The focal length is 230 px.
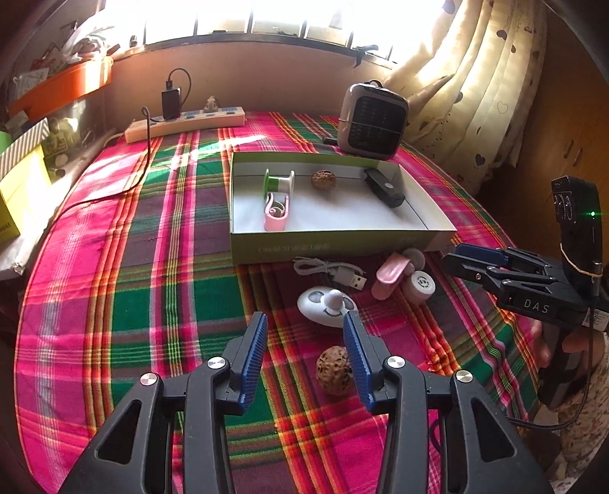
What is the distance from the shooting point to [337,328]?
0.170 meters

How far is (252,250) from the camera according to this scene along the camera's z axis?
0.178m

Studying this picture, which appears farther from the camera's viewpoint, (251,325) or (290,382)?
(290,382)

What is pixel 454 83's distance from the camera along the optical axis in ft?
1.474

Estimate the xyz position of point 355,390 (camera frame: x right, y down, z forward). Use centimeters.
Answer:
(3.5, 9.1, 14.0)

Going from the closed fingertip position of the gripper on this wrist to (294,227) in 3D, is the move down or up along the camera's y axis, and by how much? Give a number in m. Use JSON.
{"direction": "up", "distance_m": 0.065}

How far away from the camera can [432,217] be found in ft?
0.863

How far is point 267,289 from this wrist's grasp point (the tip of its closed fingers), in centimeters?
6.0

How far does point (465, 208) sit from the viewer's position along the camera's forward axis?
0.357 m

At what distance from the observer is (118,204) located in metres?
0.214

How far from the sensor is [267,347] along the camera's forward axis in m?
0.152

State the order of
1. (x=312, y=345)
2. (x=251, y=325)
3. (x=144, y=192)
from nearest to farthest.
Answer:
(x=251, y=325) → (x=312, y=345) → (x=144, y=192)

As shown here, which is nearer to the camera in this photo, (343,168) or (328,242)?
(328,242)

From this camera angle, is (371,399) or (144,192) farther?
(144,192)

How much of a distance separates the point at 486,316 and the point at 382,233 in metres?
0.162

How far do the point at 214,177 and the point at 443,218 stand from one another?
0.945 ft

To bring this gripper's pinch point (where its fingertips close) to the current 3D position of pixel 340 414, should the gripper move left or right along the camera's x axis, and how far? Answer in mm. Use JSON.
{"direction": "right", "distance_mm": 24}

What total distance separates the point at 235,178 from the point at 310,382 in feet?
0.787

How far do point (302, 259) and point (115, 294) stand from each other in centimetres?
16.7

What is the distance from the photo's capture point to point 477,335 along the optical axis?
0.183m

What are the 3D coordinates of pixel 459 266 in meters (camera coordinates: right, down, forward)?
(0.130, 0.007, 0.166)

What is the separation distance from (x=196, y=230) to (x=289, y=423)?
0.603 feet

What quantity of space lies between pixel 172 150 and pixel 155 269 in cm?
25.1

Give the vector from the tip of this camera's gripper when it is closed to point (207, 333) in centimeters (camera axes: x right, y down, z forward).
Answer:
(-6.8, 1.8, 1.9)

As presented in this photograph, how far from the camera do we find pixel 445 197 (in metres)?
0.365

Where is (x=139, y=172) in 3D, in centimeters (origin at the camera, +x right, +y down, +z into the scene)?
(-23.8, -12.3, 25.9)

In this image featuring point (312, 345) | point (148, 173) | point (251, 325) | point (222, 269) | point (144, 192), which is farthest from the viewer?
point (148, 173)
